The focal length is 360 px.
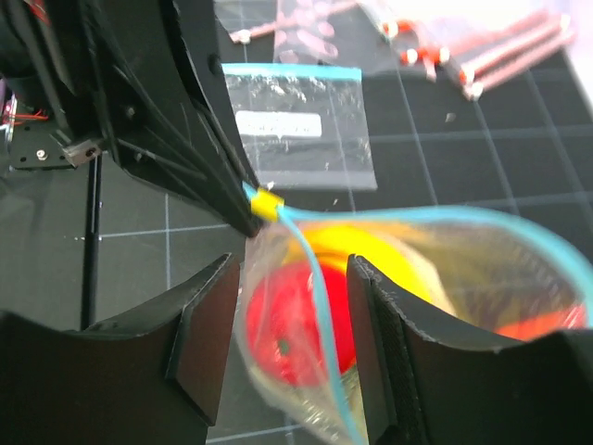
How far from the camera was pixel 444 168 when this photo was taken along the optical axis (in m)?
0.48

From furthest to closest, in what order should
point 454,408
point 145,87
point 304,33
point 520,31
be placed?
point 520,31 → point 304,33 → point 145,87 → point 454,408

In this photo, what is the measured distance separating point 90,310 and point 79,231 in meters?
0.09

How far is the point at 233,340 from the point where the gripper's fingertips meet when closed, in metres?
0.25

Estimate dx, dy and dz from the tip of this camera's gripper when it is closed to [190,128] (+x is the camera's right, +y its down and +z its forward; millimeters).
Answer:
(-44, -58, 6)

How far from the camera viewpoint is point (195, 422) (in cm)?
8.8

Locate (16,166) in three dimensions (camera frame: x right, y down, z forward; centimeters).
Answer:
(-31.1, -6.1, 39.5)

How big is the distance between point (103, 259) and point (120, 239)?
0.087 ft

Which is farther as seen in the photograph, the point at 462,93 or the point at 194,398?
the point at 462,93

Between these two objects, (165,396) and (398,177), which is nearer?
(165,396)

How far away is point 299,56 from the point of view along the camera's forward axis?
0.50 meters

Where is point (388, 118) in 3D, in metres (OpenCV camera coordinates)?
(0.123, -0.141, 0.492)

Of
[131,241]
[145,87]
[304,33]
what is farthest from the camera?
[304,33]

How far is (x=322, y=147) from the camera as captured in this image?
18.18 inches

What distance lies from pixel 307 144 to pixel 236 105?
105 millimetres

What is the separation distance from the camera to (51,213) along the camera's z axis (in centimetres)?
38.8

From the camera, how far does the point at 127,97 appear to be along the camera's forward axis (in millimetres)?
159

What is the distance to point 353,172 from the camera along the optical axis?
1.492 ft

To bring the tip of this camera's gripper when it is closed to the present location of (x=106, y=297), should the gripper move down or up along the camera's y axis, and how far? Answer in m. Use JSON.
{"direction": "down", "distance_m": 0.059}

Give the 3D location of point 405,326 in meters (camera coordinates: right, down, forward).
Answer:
(0.023, 0.022, 0.078)

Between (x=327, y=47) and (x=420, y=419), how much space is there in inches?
20.85

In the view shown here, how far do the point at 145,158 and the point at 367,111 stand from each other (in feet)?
1.20

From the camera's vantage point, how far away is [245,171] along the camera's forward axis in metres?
0.17

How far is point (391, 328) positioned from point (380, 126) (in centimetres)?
43.9

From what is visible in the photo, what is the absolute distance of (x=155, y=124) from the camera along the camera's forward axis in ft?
0.55

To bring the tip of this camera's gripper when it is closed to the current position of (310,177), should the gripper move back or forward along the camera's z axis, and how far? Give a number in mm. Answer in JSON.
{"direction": "forward", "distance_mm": 296}

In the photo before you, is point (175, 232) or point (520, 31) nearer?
point (175, 232)
